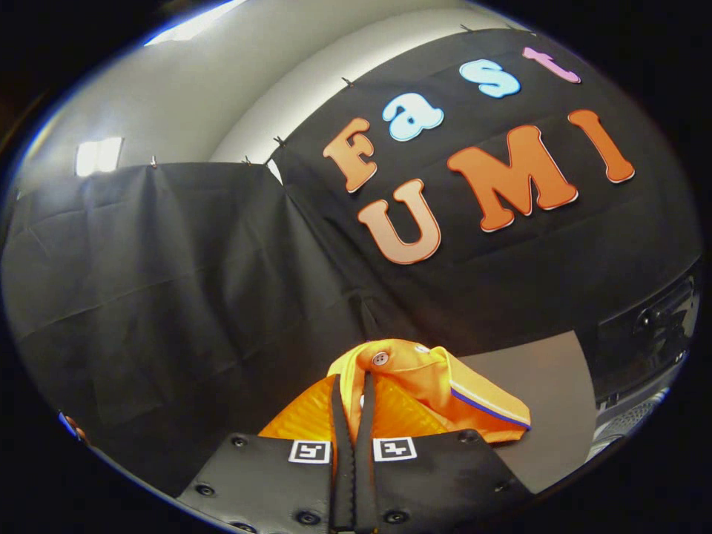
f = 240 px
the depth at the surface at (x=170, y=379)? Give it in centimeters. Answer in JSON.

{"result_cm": 49.4}

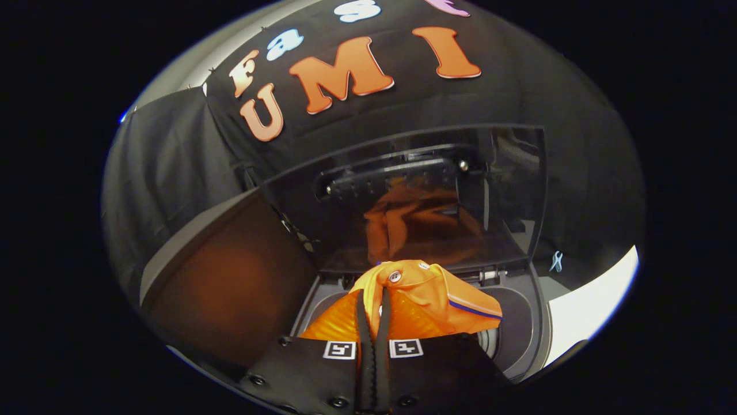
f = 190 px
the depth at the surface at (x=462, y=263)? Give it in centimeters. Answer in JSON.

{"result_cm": 25.4}

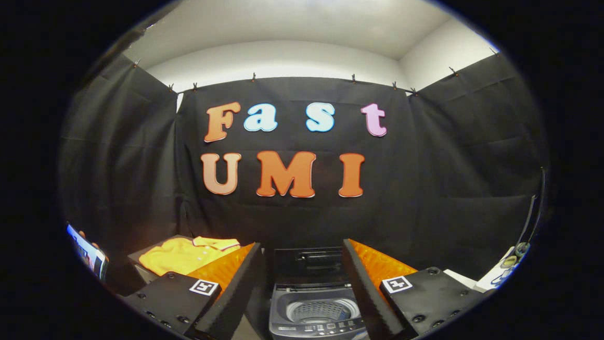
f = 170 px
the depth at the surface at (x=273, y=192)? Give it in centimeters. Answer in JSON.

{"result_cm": 112.5}

